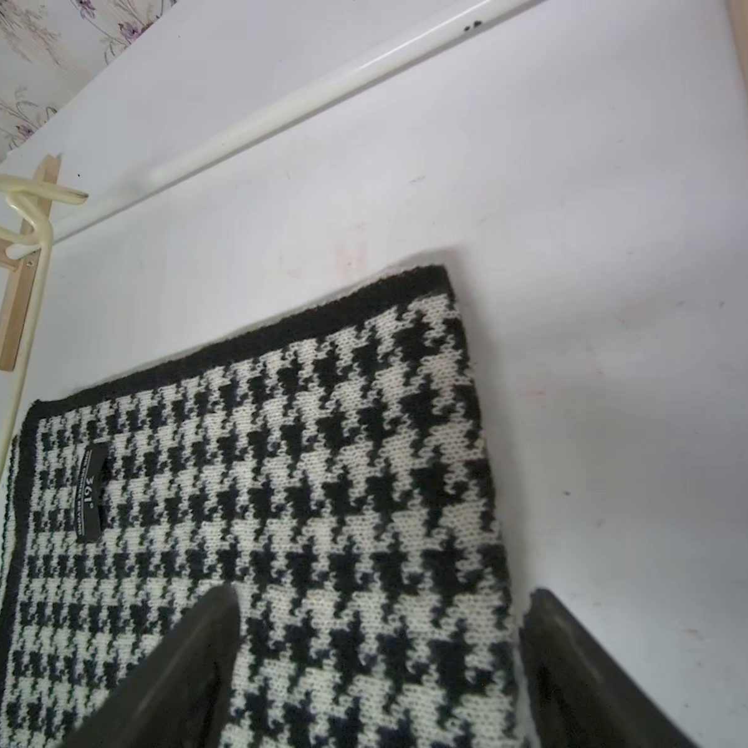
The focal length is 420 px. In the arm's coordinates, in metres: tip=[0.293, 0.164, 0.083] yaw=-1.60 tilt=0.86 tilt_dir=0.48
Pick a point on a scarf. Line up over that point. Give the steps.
Scarf: at (287, 486)
Going straight down, the gripper lands at: (459, 569)
Error right in the picture ≈ -0.078 m
Error up in the picture ≈ 0.026 m
Picture right, in the arm's axes = (cos(yaw), sin(yaw)) = (cos(-1.60), sin(-1.60)) = (-0.029, -1.000)
Picture up, in the arm's axes = (-sin(yaw), cos(yaw)) = (1.000, -0.029)
Move = error right · picture right + error up · picture up = -0.078 · (-0.029, -1.000) + 0.026 · (1.000, -0.029) = (0.028, 0.077) m
Goal = tip + move = (0.293, 0.164) + (0.028, 0.077) = (0.321, 0.241) m
Distance to move = √(0.028² + 0.077²) = 0.082 m
Lined up before moving (within 0.02 m)? 0.082 ≥ 0.02, so no
